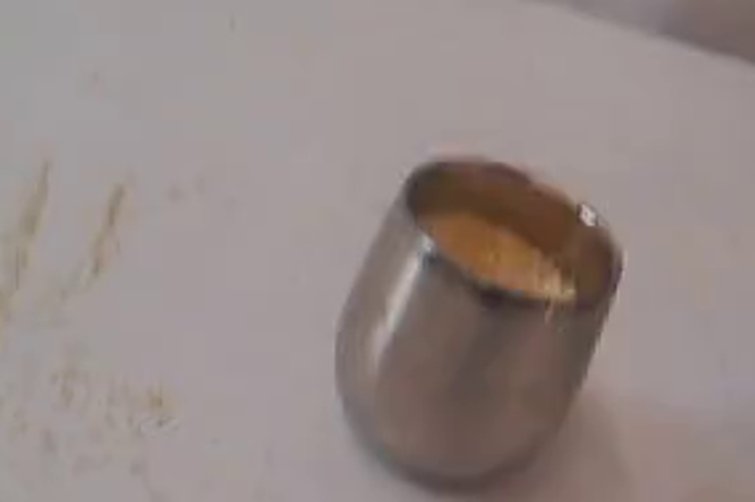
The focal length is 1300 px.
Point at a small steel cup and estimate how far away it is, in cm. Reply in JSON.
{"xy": [463, 365], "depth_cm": 34.8}
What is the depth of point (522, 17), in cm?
70.5
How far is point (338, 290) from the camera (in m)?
0.438
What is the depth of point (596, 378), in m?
0.450
